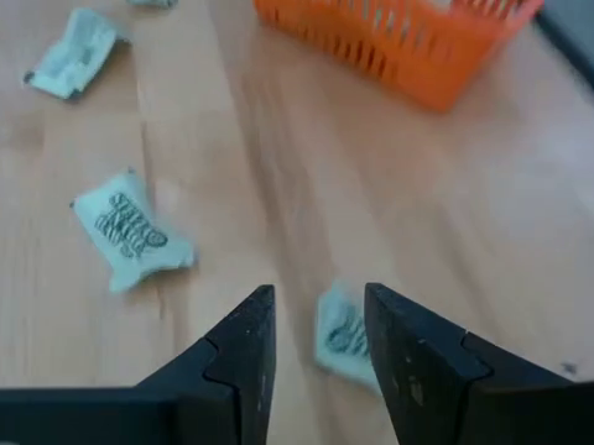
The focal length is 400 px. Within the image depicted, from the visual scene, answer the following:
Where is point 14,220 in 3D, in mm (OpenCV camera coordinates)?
(-122, -1, 167)

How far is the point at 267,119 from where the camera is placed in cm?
20.2

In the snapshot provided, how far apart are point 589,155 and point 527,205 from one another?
0.165ft

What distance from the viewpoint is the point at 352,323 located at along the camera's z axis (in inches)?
5.94

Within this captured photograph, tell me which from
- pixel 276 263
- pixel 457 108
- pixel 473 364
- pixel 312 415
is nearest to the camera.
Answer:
pixel 473 364

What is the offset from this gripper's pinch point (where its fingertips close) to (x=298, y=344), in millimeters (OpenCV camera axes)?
(-5, 25, 39)

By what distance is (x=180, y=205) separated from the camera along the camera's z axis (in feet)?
0.573

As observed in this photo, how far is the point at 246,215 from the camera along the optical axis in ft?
0.571

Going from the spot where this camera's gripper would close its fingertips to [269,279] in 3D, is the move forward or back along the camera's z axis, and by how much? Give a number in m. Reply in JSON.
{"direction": "forward", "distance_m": 0.051}

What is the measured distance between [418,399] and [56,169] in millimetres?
180

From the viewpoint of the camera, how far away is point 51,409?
34mm

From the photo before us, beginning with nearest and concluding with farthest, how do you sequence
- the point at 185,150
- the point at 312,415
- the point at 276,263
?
1. the point at 312,415
2. the point at 276,263
3. the point at 185,150

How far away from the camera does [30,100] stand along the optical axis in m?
0.201

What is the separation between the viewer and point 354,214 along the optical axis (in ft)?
0.582

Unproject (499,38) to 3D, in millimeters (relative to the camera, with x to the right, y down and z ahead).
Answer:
(77, -71, 157)

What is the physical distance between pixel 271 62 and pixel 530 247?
0.159 metres

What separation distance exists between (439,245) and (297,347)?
7.5 centimetres

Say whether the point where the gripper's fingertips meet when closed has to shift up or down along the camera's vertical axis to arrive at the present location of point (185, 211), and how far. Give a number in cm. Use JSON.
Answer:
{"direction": "up", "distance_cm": 2.5}

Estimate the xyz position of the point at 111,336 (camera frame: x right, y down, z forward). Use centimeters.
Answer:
(-6.9, 4.3, 14.5)

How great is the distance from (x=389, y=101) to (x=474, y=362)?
0.563 ft

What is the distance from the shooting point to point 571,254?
174 millimetres

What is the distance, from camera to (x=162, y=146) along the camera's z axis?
0.190m

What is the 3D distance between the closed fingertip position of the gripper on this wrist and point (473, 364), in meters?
0.051

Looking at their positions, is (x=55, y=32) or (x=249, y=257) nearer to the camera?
(x=249, y=257)

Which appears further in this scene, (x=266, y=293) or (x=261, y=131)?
(x=261, y=131)

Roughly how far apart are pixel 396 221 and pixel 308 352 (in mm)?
69

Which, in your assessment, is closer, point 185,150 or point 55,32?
point 185,150
